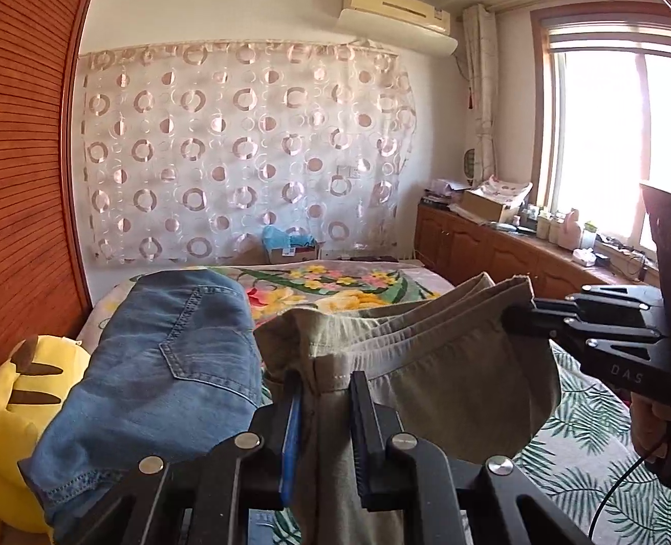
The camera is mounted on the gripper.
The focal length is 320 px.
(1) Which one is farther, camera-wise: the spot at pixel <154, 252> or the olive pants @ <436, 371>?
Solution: the spot at pixel <154, 252>
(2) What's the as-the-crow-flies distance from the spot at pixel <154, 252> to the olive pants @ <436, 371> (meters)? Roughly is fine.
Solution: 2.0 m
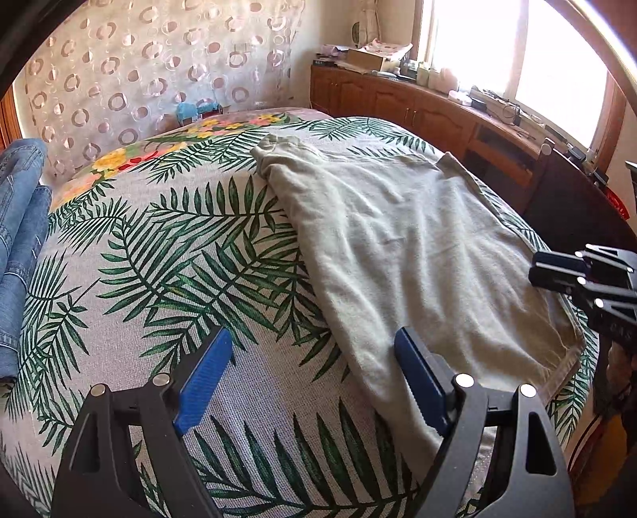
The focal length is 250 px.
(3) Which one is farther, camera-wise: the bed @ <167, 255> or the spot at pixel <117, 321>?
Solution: the bed @ <167, 255>
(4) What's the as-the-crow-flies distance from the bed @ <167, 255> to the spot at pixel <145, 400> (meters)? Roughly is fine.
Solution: 0.1 m
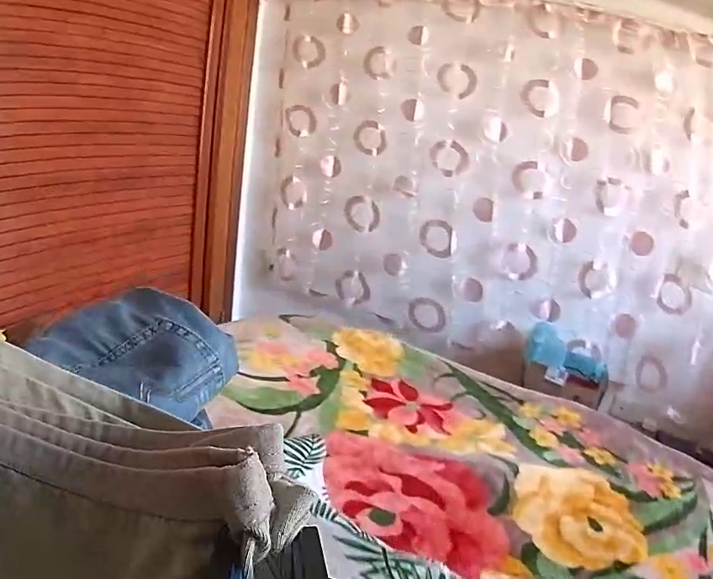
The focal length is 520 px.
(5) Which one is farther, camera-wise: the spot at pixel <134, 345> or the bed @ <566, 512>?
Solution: the bed @ <566, 512>
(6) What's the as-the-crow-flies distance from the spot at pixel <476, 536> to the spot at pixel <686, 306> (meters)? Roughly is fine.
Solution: 1.4 m
